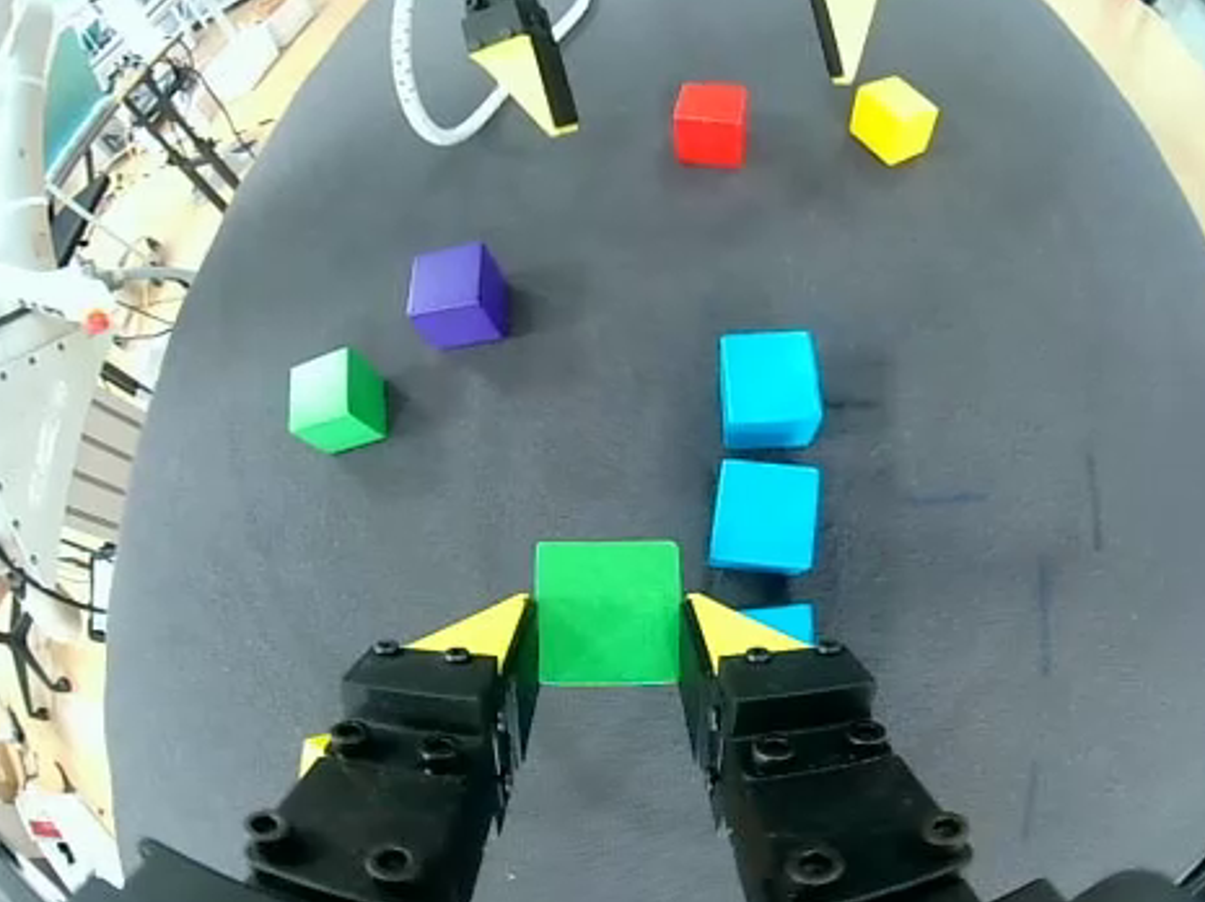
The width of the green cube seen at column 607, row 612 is 2.7 centimeters.
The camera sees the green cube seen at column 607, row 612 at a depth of 9.7 centimeters.
